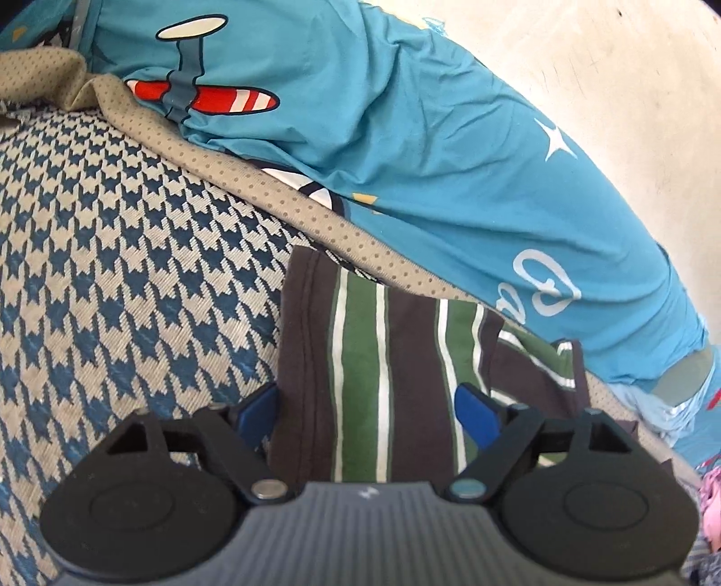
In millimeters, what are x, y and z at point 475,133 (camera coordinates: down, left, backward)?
(-137, -83, -224)

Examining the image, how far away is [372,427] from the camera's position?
0.17 m

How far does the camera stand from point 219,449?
0.237 feet

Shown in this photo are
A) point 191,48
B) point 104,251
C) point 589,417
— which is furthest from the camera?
point 191,48

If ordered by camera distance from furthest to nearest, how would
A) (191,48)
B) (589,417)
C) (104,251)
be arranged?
(191,48) > (104,251) > (589,417)

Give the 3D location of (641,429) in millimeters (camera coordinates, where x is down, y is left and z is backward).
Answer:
(158, -365, -316)

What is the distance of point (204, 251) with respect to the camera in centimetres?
18.2

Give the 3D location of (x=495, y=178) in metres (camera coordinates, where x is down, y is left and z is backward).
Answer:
(-0.106, -0.102, -0.240)

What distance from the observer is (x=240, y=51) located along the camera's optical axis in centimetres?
20.2

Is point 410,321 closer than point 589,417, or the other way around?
point 589,417

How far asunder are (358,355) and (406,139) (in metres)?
0.16

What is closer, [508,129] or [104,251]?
[104,251]

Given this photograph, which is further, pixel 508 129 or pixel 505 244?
pixel 505 244

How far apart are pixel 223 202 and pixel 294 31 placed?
15.3 cm

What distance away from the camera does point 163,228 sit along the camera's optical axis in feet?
0.57

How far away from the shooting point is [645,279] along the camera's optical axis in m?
0.26

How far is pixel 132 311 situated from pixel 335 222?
0.15 meters

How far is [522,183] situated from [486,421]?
0.21m

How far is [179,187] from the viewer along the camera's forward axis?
0.653ft

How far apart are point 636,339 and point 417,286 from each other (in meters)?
0.27

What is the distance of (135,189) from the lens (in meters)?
0.17

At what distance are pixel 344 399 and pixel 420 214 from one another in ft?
0.51

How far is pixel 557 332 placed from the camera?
292 millimetres
